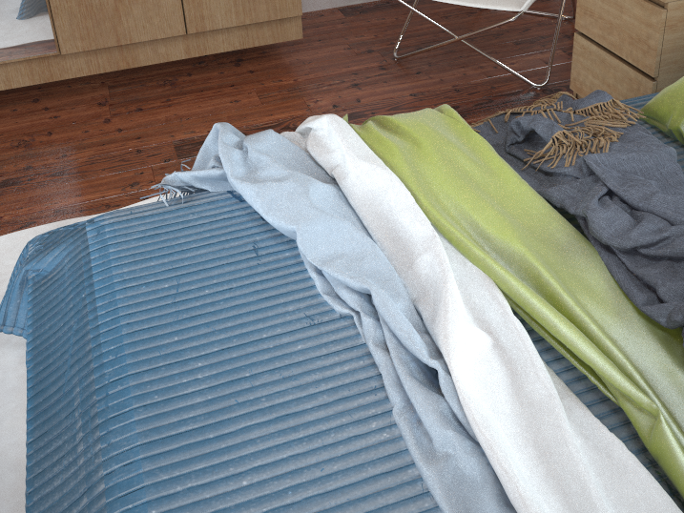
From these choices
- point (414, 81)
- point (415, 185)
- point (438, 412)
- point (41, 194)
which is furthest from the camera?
point (414, 81)

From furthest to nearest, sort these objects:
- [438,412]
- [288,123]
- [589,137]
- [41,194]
[288,123] > [41,194] > [589,137] > [438,412]

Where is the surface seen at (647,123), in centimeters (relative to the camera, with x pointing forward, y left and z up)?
(211, -79, 34)

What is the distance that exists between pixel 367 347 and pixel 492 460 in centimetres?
37

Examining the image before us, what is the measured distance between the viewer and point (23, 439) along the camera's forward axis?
1.81 metres

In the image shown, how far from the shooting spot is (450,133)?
197cm

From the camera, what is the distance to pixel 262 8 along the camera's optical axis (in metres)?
2.97

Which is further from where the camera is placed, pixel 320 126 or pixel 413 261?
pixel 320 126

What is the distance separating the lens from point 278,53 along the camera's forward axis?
130 inches

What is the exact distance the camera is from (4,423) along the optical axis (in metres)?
1.84

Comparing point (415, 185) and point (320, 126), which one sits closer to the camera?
point (415, 185)

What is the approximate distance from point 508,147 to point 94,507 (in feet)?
3.91

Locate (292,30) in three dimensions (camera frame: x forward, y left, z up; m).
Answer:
(3.10, 0.19, 0.86)

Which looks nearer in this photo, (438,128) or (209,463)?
(209,463)

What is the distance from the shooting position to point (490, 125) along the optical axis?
7.11ft

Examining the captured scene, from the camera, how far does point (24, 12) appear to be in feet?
8.97

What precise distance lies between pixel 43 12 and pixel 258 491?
205cm

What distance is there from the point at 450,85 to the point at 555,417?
1899 mm

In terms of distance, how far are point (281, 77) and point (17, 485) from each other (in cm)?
183

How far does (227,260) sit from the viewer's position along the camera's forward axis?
1.76 m

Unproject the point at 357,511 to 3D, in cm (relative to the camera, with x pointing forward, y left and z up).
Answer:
(128, -2, -36)

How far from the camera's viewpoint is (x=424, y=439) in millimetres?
1358

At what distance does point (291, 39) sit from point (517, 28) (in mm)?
991
